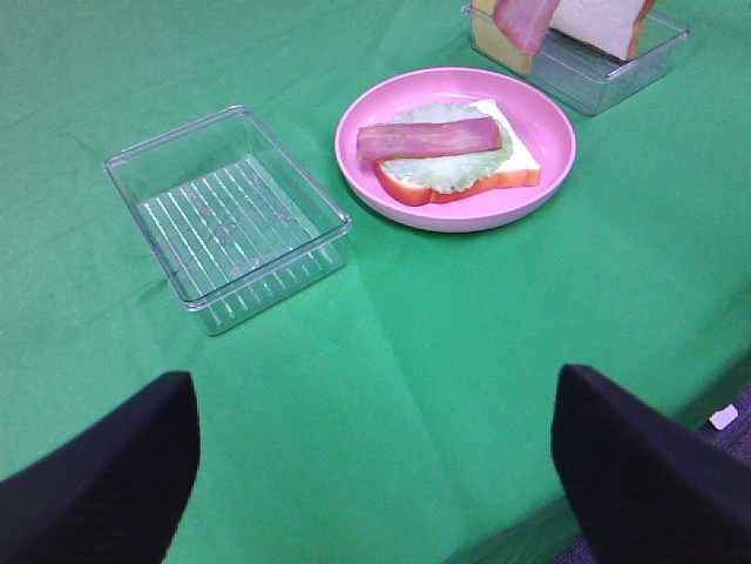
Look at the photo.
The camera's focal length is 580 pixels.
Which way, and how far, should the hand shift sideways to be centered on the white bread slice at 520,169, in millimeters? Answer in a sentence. The left/right gap between the gripper fingers and the white bread slice at 520,169 measures 132 millimeters right.
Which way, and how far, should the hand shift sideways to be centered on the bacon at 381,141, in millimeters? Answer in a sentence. The left/right gap between the gripper fingers and the bacon at 381,141 measures 14 millimeters right.
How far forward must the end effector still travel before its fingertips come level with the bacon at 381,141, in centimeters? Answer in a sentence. The forward distance from the fingertips along the gripper's axis to the bacon at 381,141 is 40.7 centimeters.
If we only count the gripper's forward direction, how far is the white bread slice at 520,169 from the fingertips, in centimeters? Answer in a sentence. The forward distance from the fingertips along the gripper's axis to the white bread slice at 520,169 is 38.6 centimeters.
